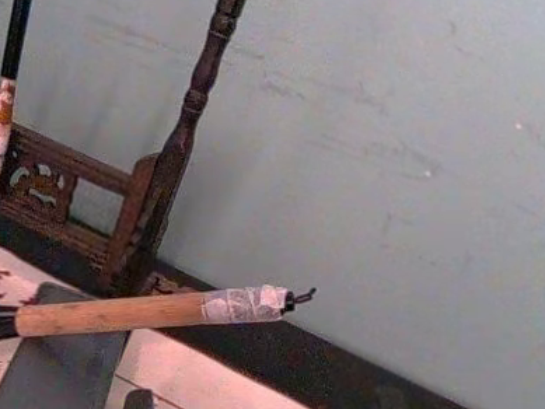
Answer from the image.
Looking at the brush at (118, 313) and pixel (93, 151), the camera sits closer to the brush at (118, 313).
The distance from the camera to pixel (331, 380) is 16 inches.
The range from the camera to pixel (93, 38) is 16 inches.
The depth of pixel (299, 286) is 17 inches.
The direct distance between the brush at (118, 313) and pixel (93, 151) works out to 10 inches.
